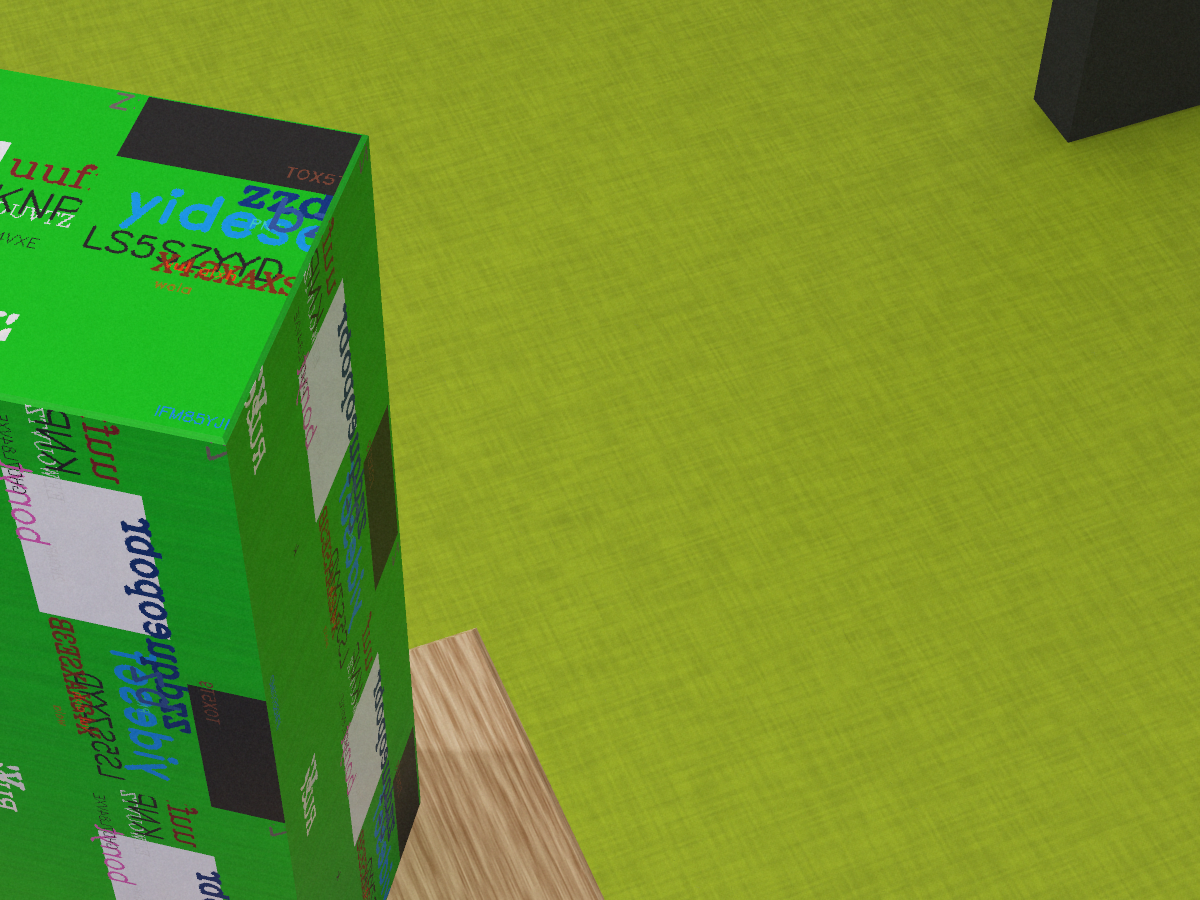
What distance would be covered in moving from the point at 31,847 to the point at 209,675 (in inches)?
3.42

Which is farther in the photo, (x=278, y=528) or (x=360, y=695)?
(x=360, y=695)

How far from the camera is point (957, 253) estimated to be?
6.224 feet

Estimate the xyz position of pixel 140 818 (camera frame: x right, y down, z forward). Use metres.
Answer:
(-0.087, 0.069, 0.463)

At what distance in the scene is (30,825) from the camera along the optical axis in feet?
1.561

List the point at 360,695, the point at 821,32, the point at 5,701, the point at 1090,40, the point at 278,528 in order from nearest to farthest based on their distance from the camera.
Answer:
the point at 278,528, the point at 5,701, the point at 360,695, the point at 1090,40, the point at 821,32

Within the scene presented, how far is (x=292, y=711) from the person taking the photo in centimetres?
44.0

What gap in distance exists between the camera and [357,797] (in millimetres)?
506

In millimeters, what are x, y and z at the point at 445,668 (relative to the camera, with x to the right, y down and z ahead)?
(-38, 53, 599)

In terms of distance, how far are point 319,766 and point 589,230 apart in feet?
4.786

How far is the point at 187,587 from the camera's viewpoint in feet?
1.317

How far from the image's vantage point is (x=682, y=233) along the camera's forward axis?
1907mm

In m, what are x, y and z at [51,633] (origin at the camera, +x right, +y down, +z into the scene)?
(-0.094, 0.031, 0.422)

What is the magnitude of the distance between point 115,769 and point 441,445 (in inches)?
51.71

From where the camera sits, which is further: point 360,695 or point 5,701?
point 360,695

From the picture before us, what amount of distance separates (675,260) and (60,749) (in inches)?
57.46

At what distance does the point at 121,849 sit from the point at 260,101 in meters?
1.580

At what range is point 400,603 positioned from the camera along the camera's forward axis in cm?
51.1

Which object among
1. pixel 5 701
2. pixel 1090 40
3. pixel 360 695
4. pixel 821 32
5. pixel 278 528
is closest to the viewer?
pixel 278 528

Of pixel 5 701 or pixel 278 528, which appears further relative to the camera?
pixel 5 701

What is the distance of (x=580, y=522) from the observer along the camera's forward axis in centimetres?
171.9

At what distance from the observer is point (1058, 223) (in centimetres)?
192.0

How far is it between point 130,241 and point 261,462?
4.2 cm
